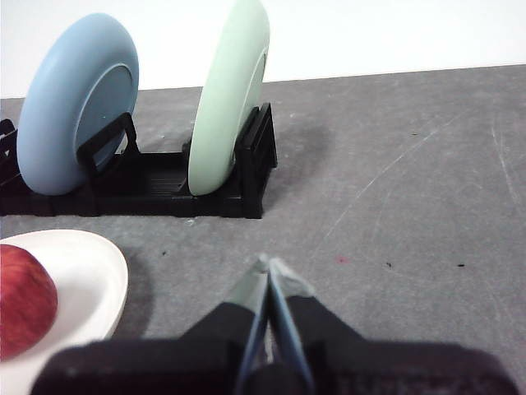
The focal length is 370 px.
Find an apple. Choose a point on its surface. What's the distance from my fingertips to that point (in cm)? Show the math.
Where the fingertips would meet: pixel (269, 268), depth ≈ 13.4 cm
Apple: pixel (22, 299), depth ≈ 23.7 cm
Forward = object depth - fingertip depth = 23.7 - 13.4 = 10.3 cm
Right of the fingertips ≈ -15.7 cm
Down from the fingertips ≈ 4.0 cm
Total distance = √(forward² + right² + down²) = √(10.3² + (-15.7)² + 4.0²) = 19.2 cm
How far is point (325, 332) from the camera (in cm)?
8.2
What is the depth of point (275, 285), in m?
0.11
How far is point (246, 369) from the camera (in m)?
0.08
